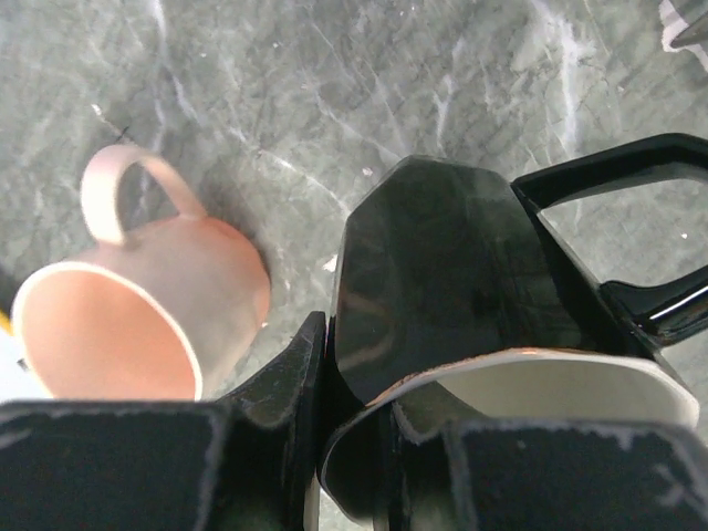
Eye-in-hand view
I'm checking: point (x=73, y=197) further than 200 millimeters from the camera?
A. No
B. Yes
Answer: B
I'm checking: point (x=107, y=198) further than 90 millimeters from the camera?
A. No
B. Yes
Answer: B
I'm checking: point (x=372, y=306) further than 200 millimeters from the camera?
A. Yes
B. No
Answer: B
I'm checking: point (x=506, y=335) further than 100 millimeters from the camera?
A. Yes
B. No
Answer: B
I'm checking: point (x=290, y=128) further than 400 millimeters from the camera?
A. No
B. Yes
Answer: A
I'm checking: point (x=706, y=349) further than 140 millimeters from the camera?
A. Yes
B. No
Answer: A
